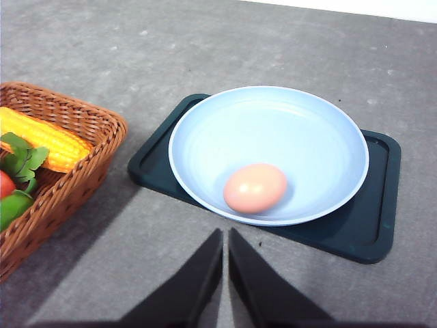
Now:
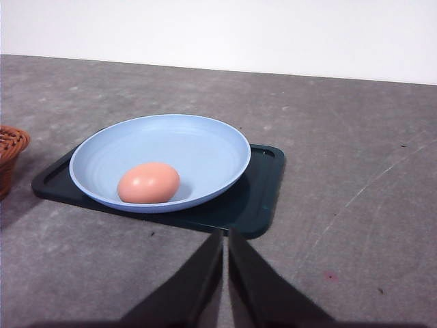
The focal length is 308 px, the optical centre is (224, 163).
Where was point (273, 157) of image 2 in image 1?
[387, 151]
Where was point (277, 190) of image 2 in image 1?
[396, 199]
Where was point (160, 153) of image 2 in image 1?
[254, 136]
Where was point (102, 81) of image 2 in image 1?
[172, 23]
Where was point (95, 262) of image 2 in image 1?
hidden
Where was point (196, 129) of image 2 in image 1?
[293, 106]
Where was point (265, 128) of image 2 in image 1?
[369, 102]
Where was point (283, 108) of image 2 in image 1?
[389, 72]
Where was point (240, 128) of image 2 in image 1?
[339, 101]
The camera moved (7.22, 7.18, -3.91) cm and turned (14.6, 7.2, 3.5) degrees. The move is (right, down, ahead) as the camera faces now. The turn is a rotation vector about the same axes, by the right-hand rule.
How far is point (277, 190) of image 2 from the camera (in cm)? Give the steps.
In image 1: (396, 199)
Lens distortion: small
Without the rotation = (396, 199) rotated by (-14.6, -7.2, -3.5) degrees = (361, 268)
Shift in x = 361 - 277 = 84 px
Pixels from centre = 361 - 224 = 137 px
Depth = (focal length * move right - pixels from centre * move ahead) / shift = (308 * 7.22 - 137 * (-3.91)) / 84 = (2223.76 - (-535.67)) / 84 = 2759.43 / 84 = 32.9 cm
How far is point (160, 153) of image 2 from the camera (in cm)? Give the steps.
In image 1: (254, 136)
Lens distortion: small
Without the rotation = (254, 136) rotated by (-14.6, -7.2, -3.5) degrees = (216, 214)
Shift in y = 214 - 153 = 61 px
Pixels from centre = 214 - 163 = 51 px
Depth = (focal length * move down - pixels from centre * move ahead) / shift = (308 * 7.18 - 51 * (-3.91)) / 61 = (2211.44 - (-199.41)) / 61 = 2410.85 / 61 = 39.5 cm
